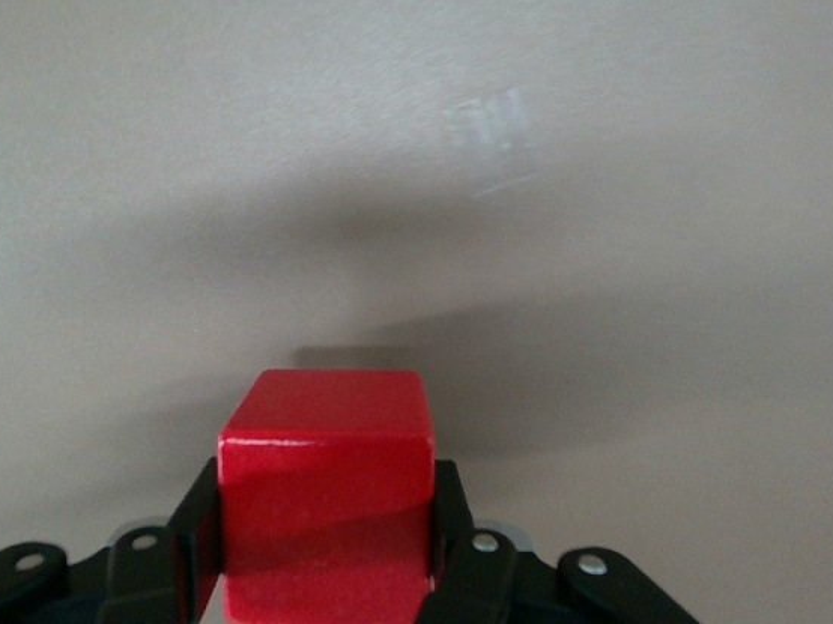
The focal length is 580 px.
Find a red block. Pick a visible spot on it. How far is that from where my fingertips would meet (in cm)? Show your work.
Where the fingertips would meet: pixel (330, 489), depth ≈ 16.4 cm
Red block: pixel (327, 454), depth ≈ 13.2 cm
Ahead = object depth - fingertip depth = 13.2 - 16.4 = -3.2 cm
Right of the fingertips ≈ 0.1 cm
Down from the fingertips ≈ -2.0 cm
Distance = sqrt(ahead^2 + right^2 + down^2) = sqrt((-3.2)^2 + 0.1^2 + (-2.0)^2) = 3.8 cm
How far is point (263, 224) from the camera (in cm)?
19.7
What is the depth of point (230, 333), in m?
0.20
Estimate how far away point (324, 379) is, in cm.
17.3
